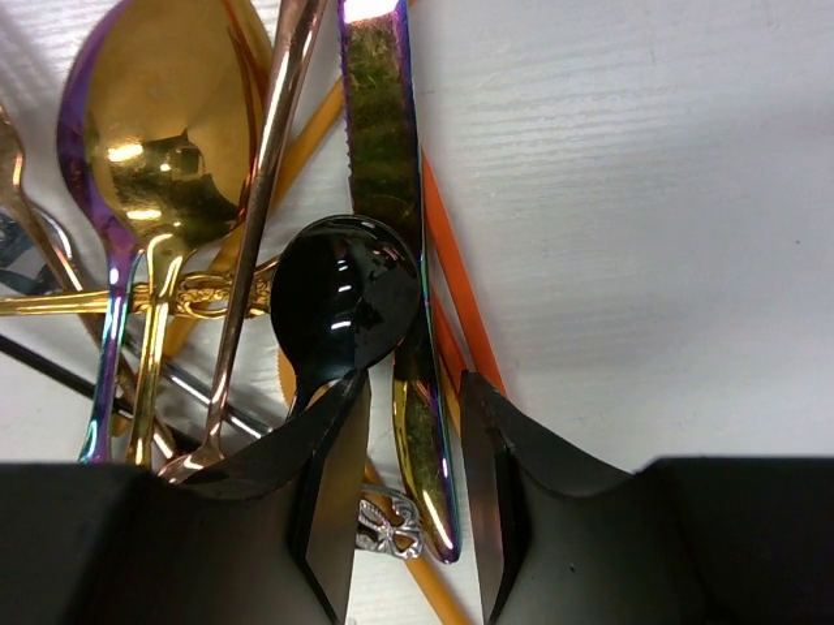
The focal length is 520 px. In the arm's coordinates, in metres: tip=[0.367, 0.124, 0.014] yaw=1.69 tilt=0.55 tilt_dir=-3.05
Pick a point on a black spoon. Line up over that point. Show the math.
Black spoon: pixel (345, 283)
Going straight down, the gripper lands at: (412, 378)
Error right in the picture: about -0.016 m
Error up in the picture: about 0.033 m
Picture right, in the arm's axes = (cos(yaw), sin(yaw)) = (cos(1.69), sin(1.69)) = (-0.119, 0.993)
Picture up, in the arm's axes = (-sin(yaw), cos(yaw)) = (-0.993, -0.119)
Move = error right * picture right + error up * picture up = -0.016 * (-0.119, 0.993) + 0.033 * (-0.993, -0.119) = (-0.031, -0.020) m
New position = tip + move = (0.367, 0.124) + (-0.031, -0.020) = (0.336, 0.104) m
Distance to move = sqrt((-0.031)^2 + (-0.020)^2) = 0.037 m
Lined up to begin with (within 0.02 m)? 0.037 >= 0.02, so no
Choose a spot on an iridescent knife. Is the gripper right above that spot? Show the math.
Iridescent knife: pixel (383, 143)
Going straight down, the gripper lands at: (412, 378)
Error right in the picture: about -0.006 m
Error up in the picture: about 0.065 m
Picture right, in the arm's axes = (cos(yaw), sin(yaw)) = (cos(1.69), sin(1.69)) = (-0.119, 0.993)
Picture up, in the arm's axes = (-sin(yaw), cos(yaw)) = (-0.993, -0.119)
Move = error right * picture right + error up * picture up = -0.006 * (-0.119, 0.993) + 0.065 * (-0.993, -0.119) = (-0.064, -0.014) m
New position = tip + move = (0.367, 0.124) + (-0.064, -0.014) = (0.303, 0.110) m
Distance to move = sqrt((-0.064)^2 + (-0.014)^2) = 0.066 m
Lined up (within 0.02 m)? 0.066 >= 0.02, so no
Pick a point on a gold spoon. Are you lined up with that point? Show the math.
Gold spoon: pixel (172, 123)
Going straight down, the gripper lands at: (412, 378)
Error right in the picture: about -0.057 m
Error up in the picture: about 0.071 m
Picture right, in the arm's axes = (cos(yaw), sin(yaw)) = (cos(1.69), sin(1.69)) = (-0.119, 0.993)
Picture up, in the arm's axes = (-sin(yaw), cos(yaw)) = (-0.993, -0.119)
Move = error right * picture right + error up * picture up = -0.057 * (-0.119, 0.993) + 0.071 * (-0.993, -0.119) = (-0.064, -0.065) m
New position = tip + move = (0.367, 0.124) + (-0.064, -0.065) = (0.303, 0.059) m
Distance to move = sqrt((-0.064)^2 + (-0.065)^2) = 0.091 m
Lined up (within 0.02 m)? 0.091 >= 0.02, so no
